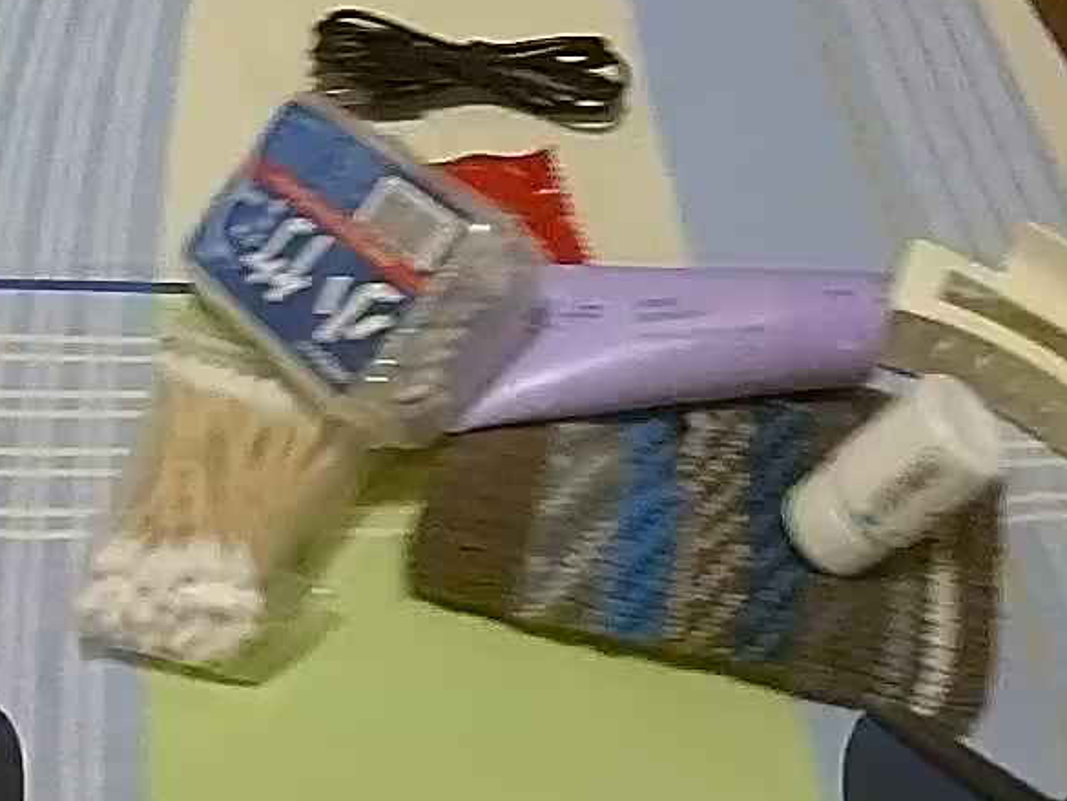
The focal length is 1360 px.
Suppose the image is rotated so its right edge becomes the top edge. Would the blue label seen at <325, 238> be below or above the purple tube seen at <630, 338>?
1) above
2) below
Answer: 2
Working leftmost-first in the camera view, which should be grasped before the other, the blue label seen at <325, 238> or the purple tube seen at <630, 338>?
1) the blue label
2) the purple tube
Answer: 1
